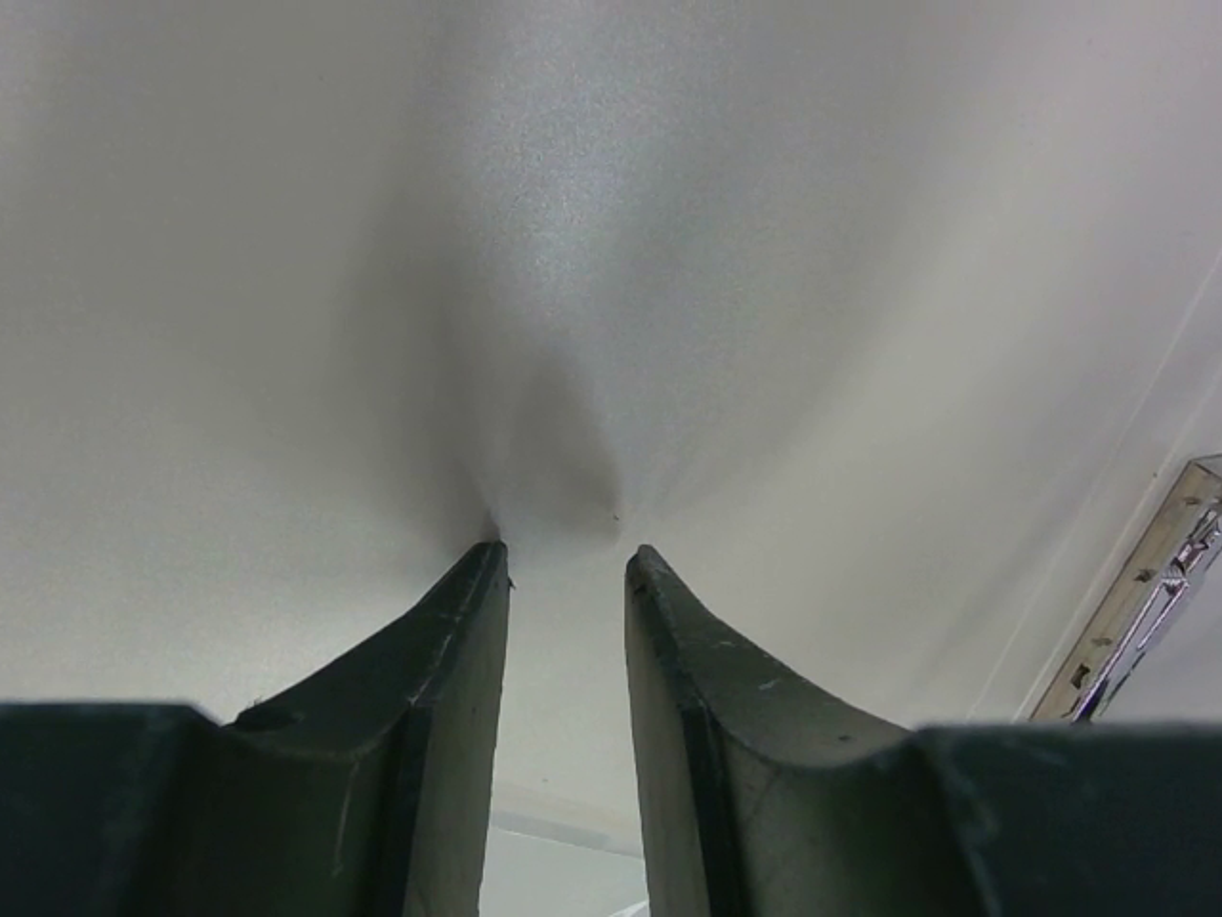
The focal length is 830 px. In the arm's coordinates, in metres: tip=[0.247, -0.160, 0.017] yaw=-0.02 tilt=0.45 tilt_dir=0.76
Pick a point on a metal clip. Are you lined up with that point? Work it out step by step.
Metal clip: at (1221, 482)
Going straight down, the gripper lands at: (552, 555)
Offset right in the picture ≈ 0.188 m
Offset up in the picture ≈ -0.024 m (as if seen from straight overhead; perspective puts the point's pixel above the landing spot)
Picture right, in the arm's axes = (cos(yaw), sin(yaw)) = (cos(-0.02), sin(-0.02)) = (1.000, -0.020)
Picture up, in the arm's axes = (-sin(yaw), cos(yaw)) = (0.020, 1.000)
Move = offset right × picture right + offset up × picture up = 0.188 × (1.000, -0.020) + (-0.024) × (0.020, 1.000) = (0.188, -0.028) m
Goal = tip + move = (0.247, -0.160) + (0.188, -0.028) = (0.435, -0.188) m
Distance to move = √(0.188² + (-0.028)²) = 0.190 m
Lined up (within 0.02 m)? 0.190 ≥ 0.02, so no
